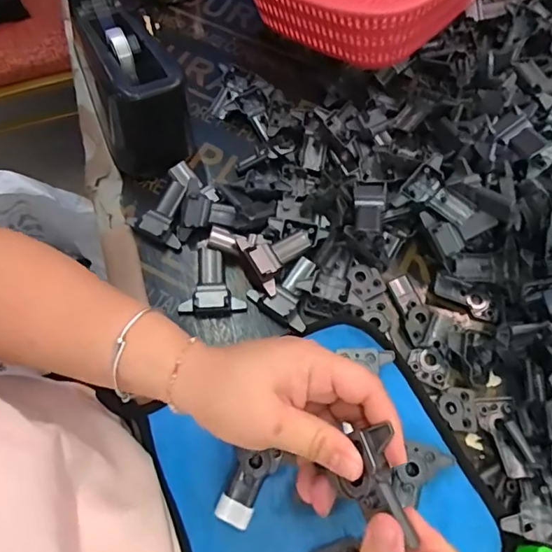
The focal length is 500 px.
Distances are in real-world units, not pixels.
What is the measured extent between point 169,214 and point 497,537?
35.9 cm

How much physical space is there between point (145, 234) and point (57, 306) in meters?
0.160

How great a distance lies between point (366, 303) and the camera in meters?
0.440

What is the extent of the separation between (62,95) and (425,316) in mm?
890

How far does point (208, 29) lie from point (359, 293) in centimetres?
36.9

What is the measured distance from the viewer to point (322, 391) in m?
0.277

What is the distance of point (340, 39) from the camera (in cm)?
47.8

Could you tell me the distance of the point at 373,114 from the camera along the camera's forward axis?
1.540 ft

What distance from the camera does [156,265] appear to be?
455mm

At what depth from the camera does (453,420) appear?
0.409 metres

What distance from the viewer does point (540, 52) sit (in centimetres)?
54.7

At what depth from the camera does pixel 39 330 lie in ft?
0.990

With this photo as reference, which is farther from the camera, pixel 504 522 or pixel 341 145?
pixel 341 145

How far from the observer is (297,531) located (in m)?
0.377

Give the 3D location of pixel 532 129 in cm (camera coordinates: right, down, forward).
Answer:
(22.4, -13.0, 44.1)

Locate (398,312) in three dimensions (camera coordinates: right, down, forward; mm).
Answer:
(106, 30, 445)

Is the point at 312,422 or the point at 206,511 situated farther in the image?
the point at 206,511

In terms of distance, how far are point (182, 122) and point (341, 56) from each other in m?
0.177

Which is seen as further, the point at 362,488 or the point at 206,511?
the point at 206,511

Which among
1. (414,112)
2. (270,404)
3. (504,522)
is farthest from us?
(414,112)

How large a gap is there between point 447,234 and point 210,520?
29.4cm

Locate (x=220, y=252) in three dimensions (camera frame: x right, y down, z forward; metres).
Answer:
(-0.050, -0.022, 0.441)

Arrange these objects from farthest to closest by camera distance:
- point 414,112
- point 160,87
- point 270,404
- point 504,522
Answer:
point 414,112
point 160,87
point 504,522
point 270,404
